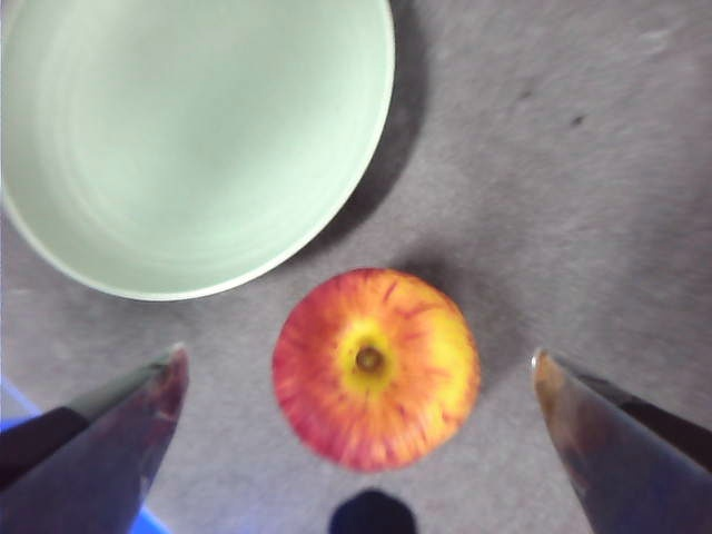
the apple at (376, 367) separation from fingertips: 1.2 inches
